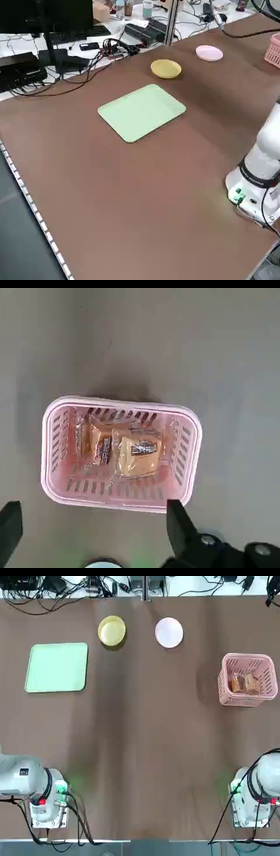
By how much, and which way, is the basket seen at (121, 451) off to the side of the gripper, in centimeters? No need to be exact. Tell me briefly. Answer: 3 centimeters to the right, approximately.
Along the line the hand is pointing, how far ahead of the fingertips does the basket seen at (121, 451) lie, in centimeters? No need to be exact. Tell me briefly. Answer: 32 centimeters ahead.
